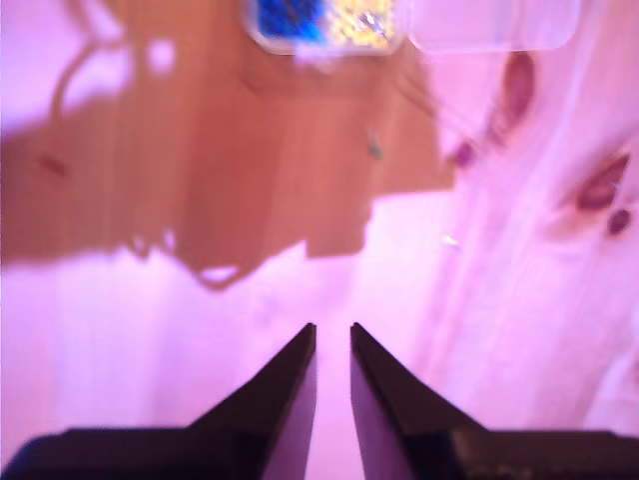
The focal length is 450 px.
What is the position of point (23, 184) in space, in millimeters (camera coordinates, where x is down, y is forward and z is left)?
(-25, 192, 128)

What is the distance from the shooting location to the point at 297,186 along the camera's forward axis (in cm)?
21.7

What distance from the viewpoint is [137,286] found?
8.46 inches

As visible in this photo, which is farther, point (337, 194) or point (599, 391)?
point (599, 391)

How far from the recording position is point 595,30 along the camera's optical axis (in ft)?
0.745

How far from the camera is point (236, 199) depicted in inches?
8.38

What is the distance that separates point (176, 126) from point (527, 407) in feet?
0.874

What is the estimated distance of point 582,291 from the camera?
0.893 feet

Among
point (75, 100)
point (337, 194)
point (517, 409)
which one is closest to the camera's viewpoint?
point (75, 100)

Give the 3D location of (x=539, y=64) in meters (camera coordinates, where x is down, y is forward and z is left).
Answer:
(-0.088, 0.226, -0.106)

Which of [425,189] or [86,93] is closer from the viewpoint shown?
[86,93]

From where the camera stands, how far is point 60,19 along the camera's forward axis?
7.01 inches

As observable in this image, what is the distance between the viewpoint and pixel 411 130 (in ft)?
0.727

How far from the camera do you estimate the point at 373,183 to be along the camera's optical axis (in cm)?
22.5

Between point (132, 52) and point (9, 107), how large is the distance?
54 millimetres

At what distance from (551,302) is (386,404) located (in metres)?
0.221

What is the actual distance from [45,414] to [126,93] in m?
0.161

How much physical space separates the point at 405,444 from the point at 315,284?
16.2 centimetres

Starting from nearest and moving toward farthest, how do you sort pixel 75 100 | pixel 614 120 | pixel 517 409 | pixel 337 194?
1. pixel 75 100
2. pixel 337 194
3. pixel 614 120
4. pixel 517 409

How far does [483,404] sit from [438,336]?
0.062 meters

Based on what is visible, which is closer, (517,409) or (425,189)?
(425,189)

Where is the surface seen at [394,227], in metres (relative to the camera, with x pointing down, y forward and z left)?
(-0.008, 0.235, -0.036)

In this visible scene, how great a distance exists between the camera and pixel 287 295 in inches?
9.16
